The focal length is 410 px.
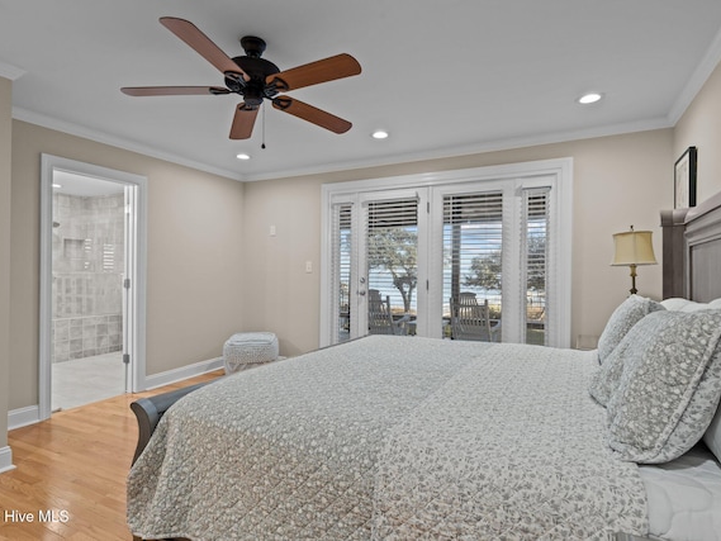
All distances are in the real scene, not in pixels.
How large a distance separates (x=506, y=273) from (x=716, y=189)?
1.73 metres

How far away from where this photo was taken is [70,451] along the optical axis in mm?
2758

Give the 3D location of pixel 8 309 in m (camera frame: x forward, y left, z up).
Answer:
(2.58, 2.20, -0.25)

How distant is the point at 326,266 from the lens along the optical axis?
15.5ft

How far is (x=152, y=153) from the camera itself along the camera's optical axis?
13.6ft

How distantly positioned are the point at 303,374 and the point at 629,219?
3.01m

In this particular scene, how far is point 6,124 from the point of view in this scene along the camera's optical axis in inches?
99.7

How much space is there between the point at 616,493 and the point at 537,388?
0.73m

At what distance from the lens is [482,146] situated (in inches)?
155

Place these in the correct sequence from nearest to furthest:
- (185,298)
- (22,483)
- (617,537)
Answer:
(617,537)
(22,483)
(185,298)

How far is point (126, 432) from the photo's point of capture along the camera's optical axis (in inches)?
122

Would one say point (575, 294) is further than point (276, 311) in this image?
No

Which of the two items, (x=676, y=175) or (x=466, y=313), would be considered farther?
(x=466, y=313)

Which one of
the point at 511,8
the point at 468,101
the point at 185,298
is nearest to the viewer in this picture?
the point at 511,8

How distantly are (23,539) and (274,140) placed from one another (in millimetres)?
3213

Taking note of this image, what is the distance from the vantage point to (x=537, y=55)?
7.63 feet

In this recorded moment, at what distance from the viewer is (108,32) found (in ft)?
6.91

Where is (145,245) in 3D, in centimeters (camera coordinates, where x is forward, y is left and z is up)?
(405, 211, 25)

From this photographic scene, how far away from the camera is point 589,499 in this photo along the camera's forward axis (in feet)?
3.17

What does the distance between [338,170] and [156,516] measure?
3847mm

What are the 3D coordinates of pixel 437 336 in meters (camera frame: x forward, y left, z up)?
(4.17, -0.78, -0.66)

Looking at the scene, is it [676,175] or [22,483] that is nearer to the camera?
[22,483]

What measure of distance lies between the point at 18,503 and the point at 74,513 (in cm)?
37
